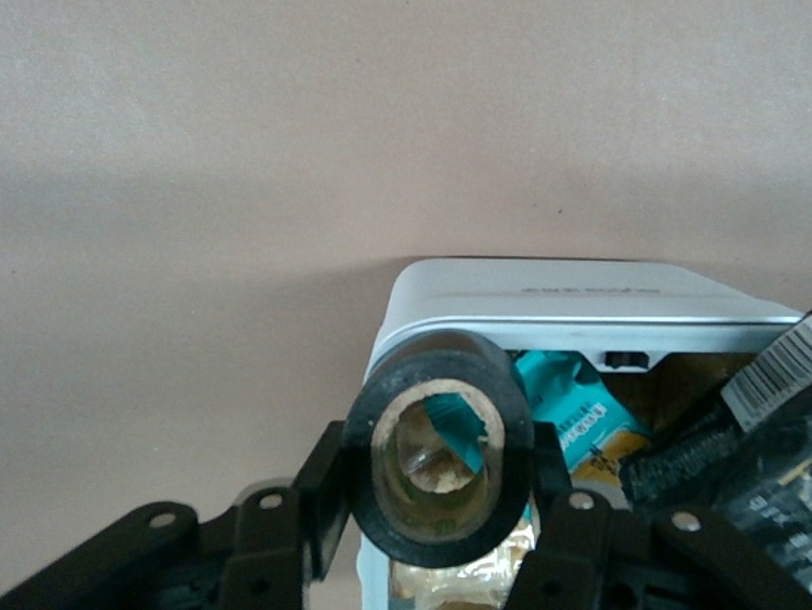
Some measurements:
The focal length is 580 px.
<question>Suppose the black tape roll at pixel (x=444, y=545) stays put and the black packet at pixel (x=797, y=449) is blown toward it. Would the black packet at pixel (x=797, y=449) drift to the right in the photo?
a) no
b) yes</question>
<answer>a</answer>
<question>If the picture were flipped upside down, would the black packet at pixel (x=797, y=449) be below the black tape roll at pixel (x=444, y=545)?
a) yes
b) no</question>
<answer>a</answer>
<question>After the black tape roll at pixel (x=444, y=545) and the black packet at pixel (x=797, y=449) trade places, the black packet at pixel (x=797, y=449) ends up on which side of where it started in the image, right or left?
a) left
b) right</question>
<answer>a</answer>
